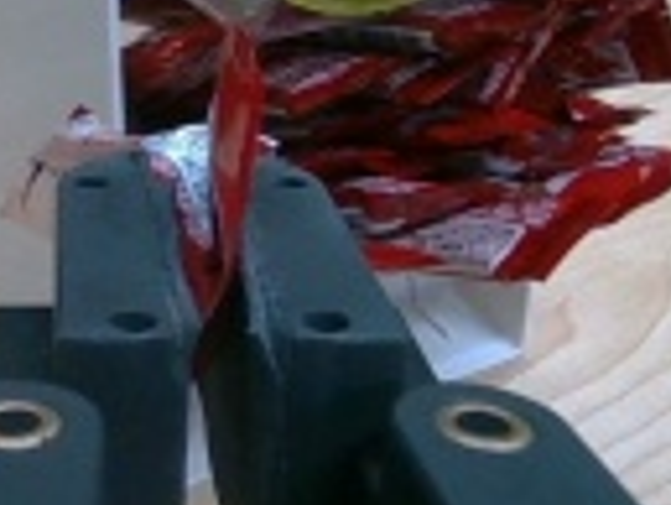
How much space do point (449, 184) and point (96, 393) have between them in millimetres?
175

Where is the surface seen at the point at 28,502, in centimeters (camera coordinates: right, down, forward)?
(-1.7, 1.4, 6.3)

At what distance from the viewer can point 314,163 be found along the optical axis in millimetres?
240

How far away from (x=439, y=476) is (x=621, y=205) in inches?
7.47

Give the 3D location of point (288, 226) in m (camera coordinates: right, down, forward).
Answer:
(-0.005, -0.002, 0.102)

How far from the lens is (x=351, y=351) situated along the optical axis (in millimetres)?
83

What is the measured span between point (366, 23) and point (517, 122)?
0.040 meters

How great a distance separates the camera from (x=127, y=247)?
9.2cm

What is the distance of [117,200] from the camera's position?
0.334ft

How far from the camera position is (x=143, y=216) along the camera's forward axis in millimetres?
97

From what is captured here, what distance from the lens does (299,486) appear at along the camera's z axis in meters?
0.084

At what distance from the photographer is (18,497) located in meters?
0.063

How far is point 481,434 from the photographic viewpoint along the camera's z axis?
7.8 cm

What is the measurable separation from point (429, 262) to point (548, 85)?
7.0cm
